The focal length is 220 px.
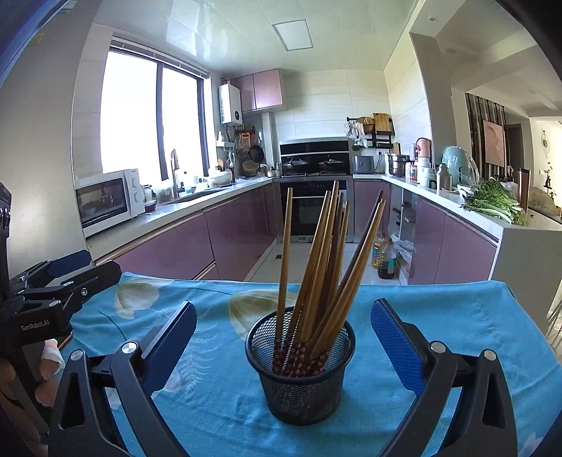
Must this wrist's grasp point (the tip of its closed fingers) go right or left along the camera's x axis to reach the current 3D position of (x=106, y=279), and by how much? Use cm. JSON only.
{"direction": "left", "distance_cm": 12.6}

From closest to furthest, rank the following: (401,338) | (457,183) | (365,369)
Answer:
(401,338), (365,369), (457,183)

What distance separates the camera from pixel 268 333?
0.185 meters

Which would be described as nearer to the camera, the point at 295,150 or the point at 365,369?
the point at 365,369

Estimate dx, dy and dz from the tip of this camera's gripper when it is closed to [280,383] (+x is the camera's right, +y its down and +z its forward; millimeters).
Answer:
(-2, 64, 2)

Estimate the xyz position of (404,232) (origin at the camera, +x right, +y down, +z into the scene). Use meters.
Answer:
(0.979, -0.090, 1.546)

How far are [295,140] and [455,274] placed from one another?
2386 millimetres

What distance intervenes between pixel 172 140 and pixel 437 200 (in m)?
2.101

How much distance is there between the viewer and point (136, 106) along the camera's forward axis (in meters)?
1.141

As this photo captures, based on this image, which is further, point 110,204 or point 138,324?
point 110,204

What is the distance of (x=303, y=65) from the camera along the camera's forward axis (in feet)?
6.586

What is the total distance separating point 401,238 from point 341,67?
2.268 meters

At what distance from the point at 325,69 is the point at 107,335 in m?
3.175

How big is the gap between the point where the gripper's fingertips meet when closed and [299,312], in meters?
0.069

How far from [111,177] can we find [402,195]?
6.203 ft

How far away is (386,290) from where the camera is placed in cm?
32.7

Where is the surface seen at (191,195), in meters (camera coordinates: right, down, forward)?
(-0.735, -0.389, 1.612)

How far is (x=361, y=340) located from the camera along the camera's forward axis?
0.831 ft

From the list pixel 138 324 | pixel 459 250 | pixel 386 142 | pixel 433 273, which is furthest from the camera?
pixel 386 142

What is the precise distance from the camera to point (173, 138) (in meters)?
1.672

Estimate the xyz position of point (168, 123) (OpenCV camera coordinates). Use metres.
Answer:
(-1.052, -1.106, 1.559)

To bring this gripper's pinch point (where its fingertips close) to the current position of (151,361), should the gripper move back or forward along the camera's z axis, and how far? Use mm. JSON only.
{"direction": "back", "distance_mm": 68}

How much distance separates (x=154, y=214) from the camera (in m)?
0.915

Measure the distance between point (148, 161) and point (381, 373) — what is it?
1874 mm

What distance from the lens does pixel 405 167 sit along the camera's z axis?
164.5cm

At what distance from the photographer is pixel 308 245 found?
2445mm

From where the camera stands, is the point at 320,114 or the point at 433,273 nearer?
the point at 433,273
